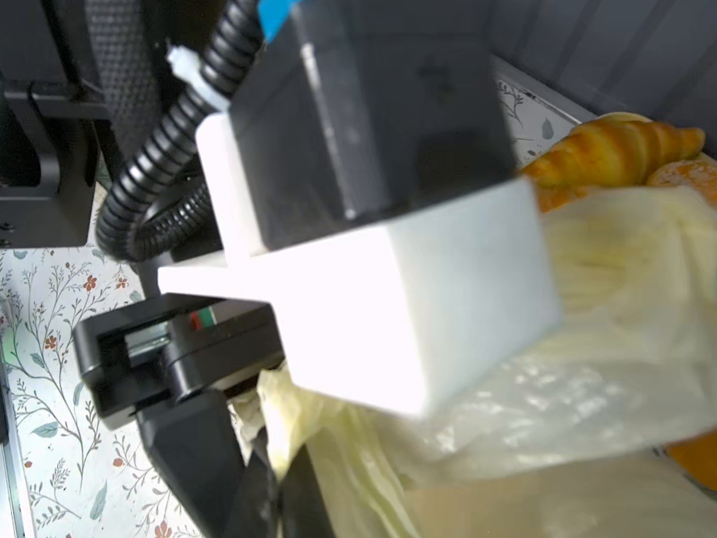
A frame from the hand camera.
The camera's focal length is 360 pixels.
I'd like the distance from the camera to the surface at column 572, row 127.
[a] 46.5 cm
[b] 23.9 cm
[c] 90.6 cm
[a] 46.5 cm
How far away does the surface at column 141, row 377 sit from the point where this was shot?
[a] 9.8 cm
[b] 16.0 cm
[a] 9.8 cm
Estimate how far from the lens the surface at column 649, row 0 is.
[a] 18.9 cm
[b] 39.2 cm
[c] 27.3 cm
[b] 39.2 cm
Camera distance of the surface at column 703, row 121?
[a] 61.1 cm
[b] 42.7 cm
[b] 42.7 cm
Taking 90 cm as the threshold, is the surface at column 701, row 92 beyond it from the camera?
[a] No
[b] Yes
[a] No
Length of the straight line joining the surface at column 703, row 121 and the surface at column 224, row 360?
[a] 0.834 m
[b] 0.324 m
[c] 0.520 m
[c] 0.520 m
